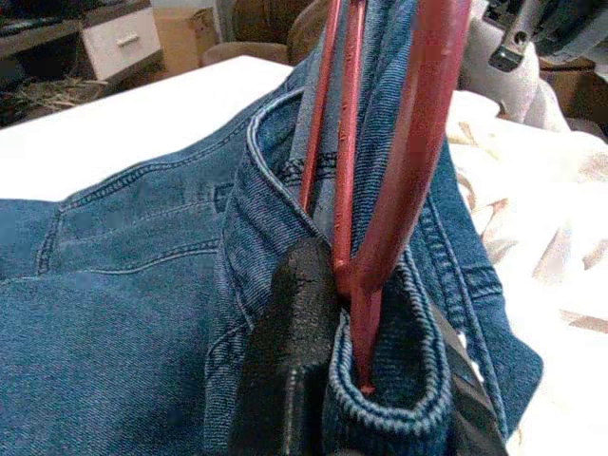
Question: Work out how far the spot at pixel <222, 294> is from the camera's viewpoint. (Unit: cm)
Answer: 11.2 cm

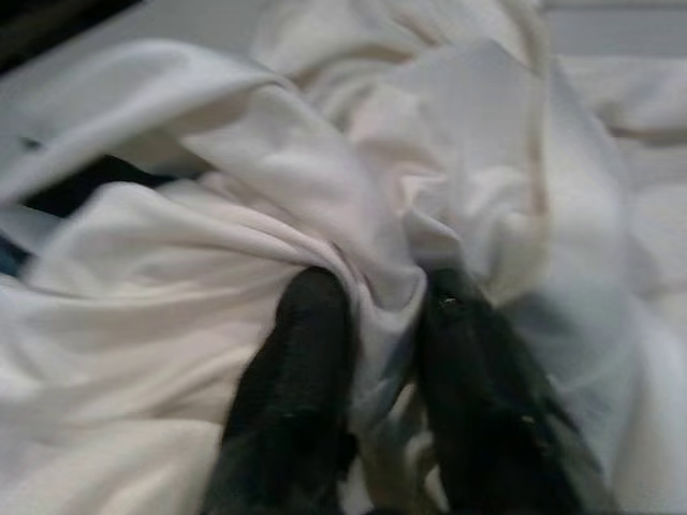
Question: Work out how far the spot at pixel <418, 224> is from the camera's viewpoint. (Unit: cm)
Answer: 8.5 cm

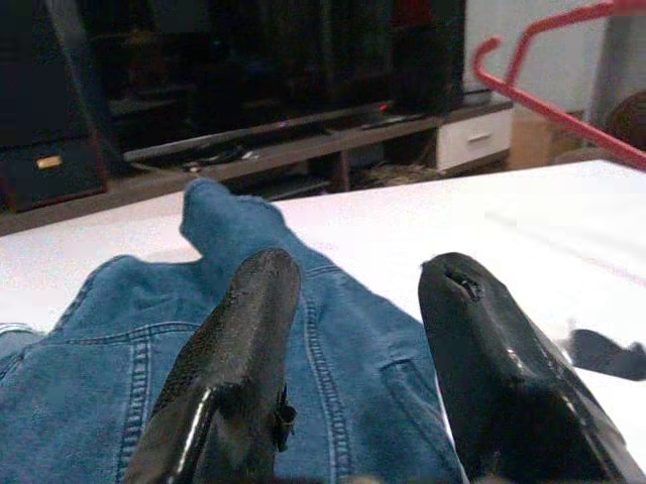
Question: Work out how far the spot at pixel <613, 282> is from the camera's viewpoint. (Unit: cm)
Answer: 29.1 cm

